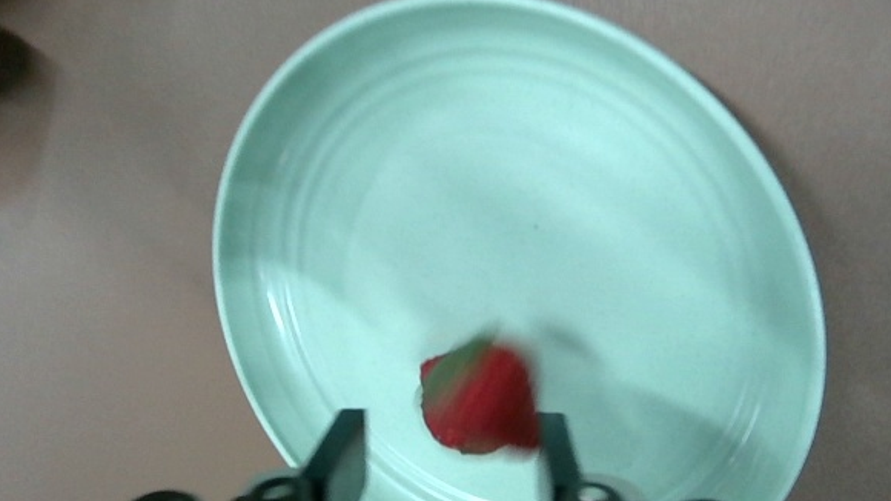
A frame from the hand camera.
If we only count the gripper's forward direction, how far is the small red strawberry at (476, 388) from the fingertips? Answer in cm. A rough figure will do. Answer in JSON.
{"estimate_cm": 2}
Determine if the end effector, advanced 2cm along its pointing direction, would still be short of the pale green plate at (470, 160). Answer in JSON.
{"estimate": true}
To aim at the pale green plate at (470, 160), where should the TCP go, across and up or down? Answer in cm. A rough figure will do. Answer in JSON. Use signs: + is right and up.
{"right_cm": 0, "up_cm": 9}
